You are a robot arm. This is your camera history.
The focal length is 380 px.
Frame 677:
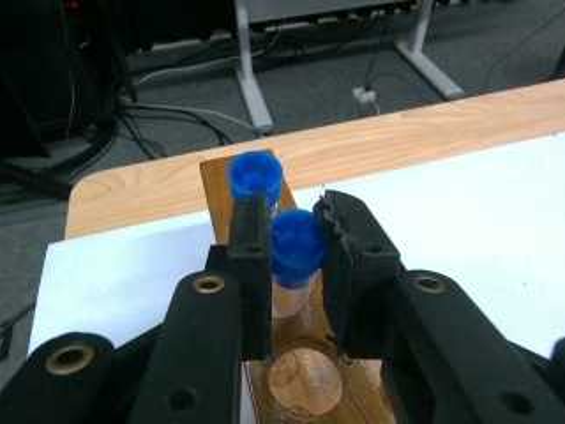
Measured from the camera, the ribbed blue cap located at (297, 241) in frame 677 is 9.4 centimetres away.
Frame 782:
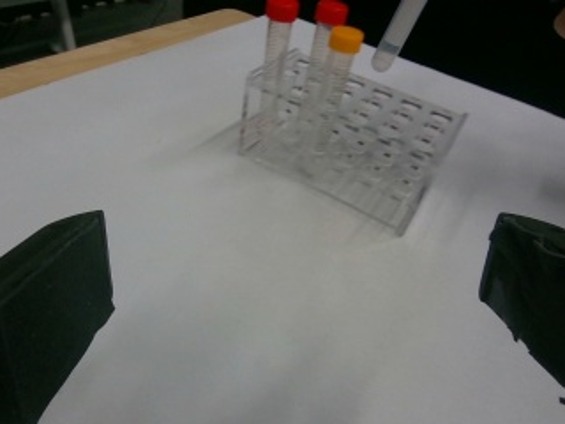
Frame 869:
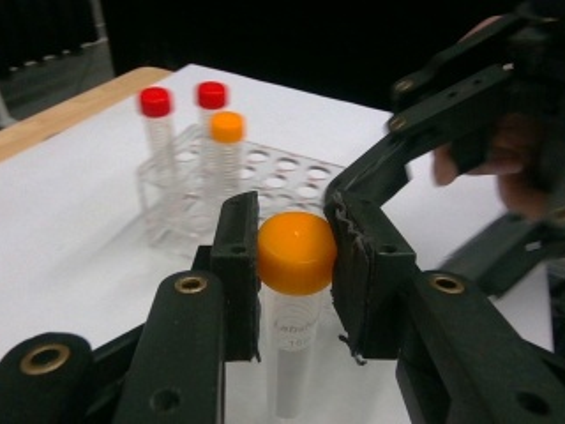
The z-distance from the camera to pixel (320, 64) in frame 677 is 171.9 centimetres.
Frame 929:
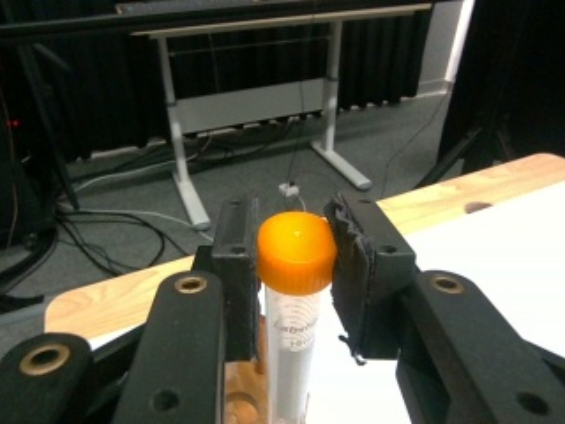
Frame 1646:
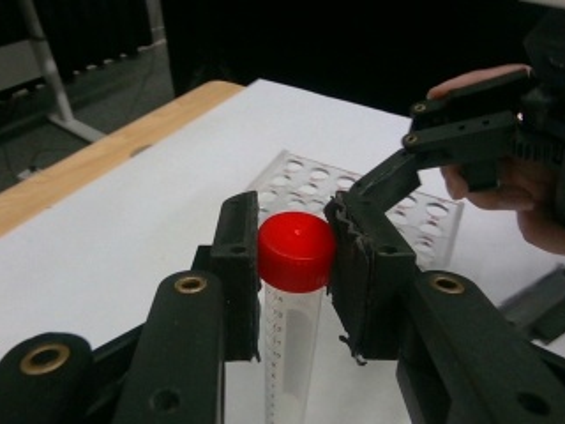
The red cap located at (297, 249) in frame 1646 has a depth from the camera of 9.2 centimetres.
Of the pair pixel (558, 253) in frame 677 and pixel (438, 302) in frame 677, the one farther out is pixel (558, 253) in frame 677.
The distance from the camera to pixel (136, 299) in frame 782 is 22.2 centimetres.
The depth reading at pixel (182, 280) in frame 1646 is 7.2 centimetres.
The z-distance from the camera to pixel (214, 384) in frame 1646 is 5.0 centimetres.
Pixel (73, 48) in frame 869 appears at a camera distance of 220.7 centimetres.
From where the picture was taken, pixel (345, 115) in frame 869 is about 50.6 centimetres away.
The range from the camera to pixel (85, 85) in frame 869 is 189.6 centimetres.
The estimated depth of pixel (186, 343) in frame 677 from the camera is 5.6 centimetres.
